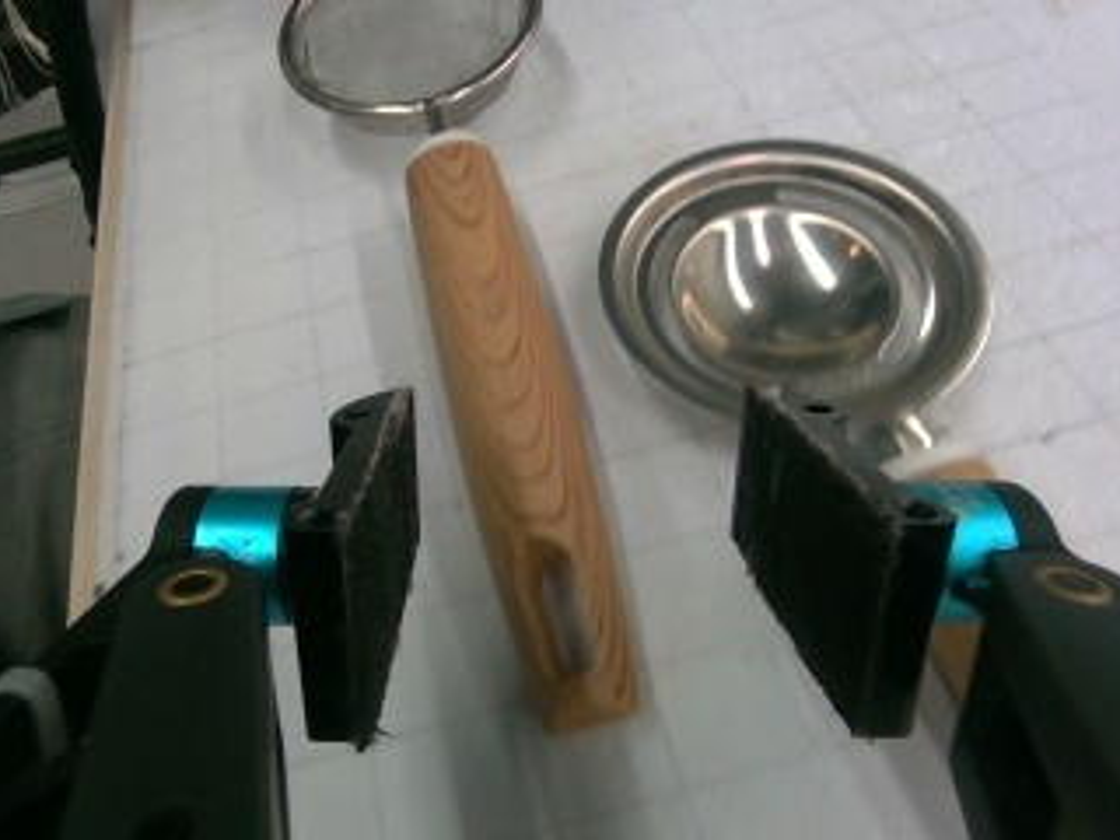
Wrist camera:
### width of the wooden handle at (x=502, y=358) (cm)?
Approximately 2.2 cm.

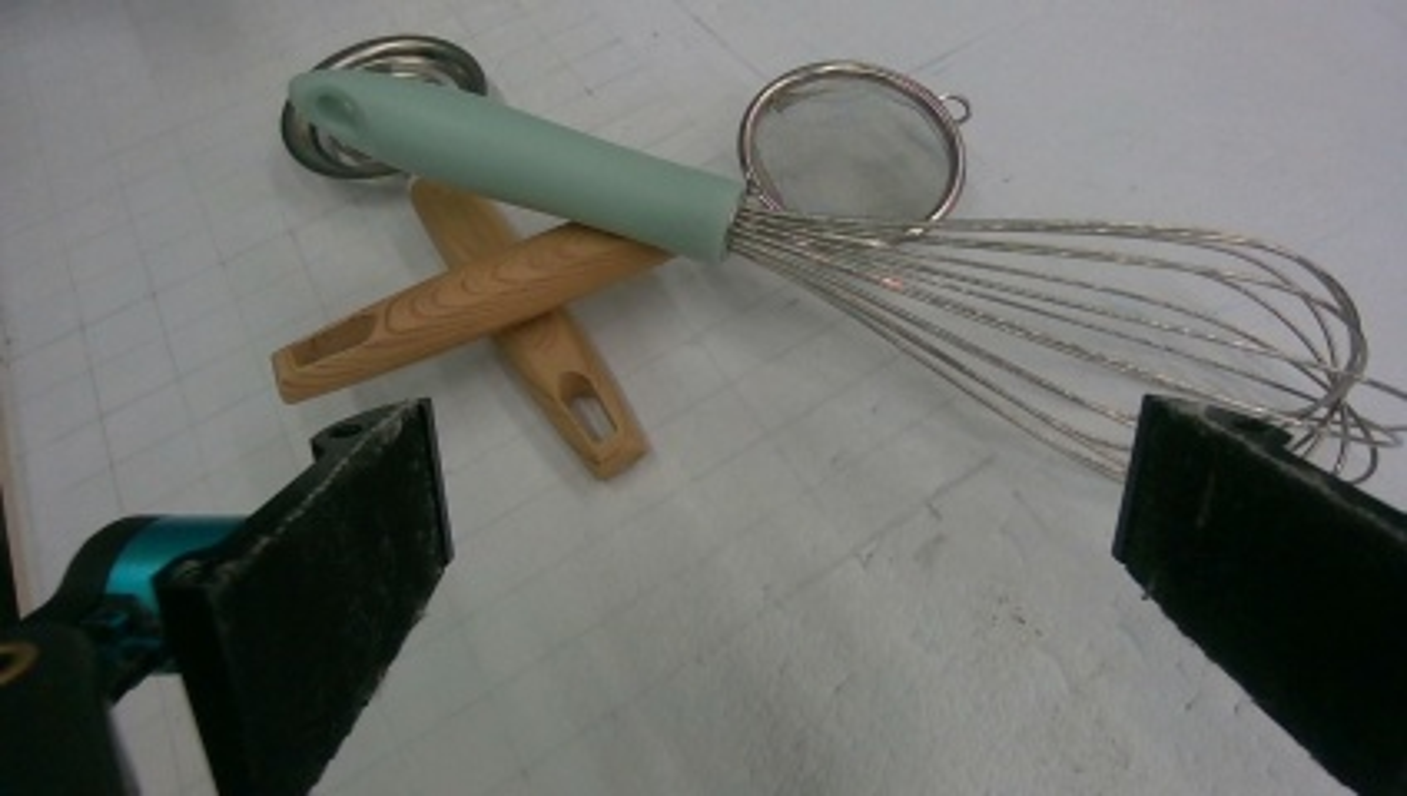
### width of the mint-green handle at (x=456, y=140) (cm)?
Approximately 2.2 cm.

